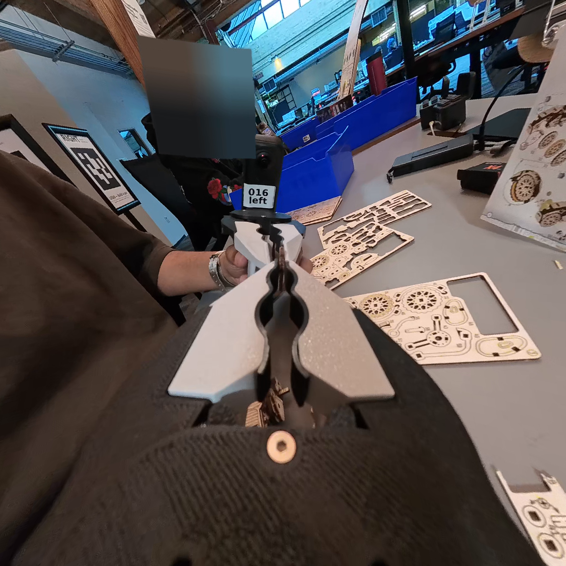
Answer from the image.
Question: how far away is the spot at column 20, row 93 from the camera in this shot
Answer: It's 290.6 centimetres away.

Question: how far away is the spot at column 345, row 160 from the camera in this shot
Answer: It's 56.9 centimetres away.

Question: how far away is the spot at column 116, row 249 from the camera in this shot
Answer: It's 39.6 centimetres away.

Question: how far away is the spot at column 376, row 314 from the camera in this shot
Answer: It's 23.7 centimetres away.

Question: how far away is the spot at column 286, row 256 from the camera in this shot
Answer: It's 18.2 centimetres away.

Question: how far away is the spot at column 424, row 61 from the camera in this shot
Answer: It's 276.4 centimetres away.

